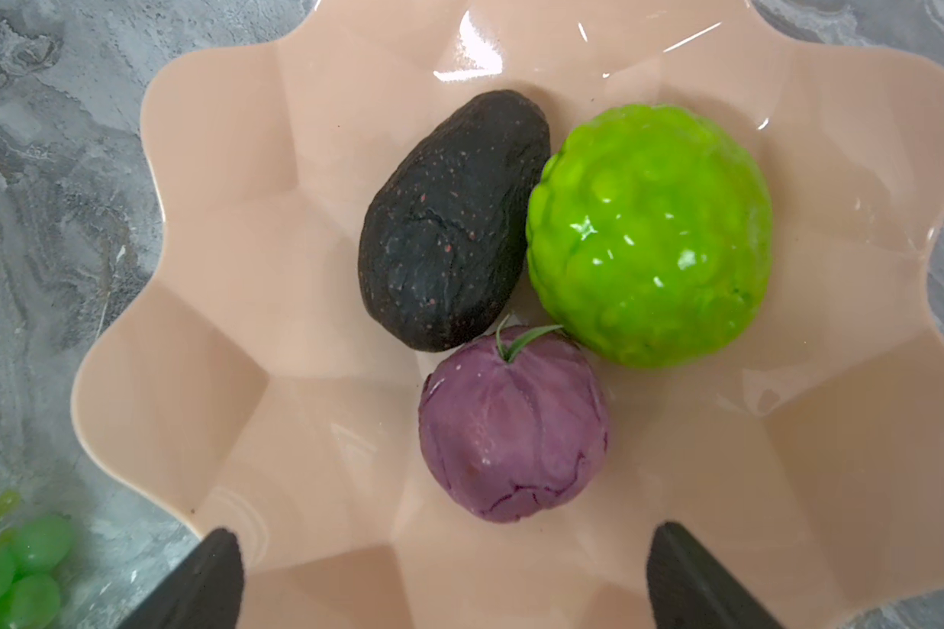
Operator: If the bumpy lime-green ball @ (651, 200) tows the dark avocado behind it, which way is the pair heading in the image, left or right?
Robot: right
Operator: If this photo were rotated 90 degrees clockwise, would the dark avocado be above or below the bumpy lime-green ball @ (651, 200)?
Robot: above
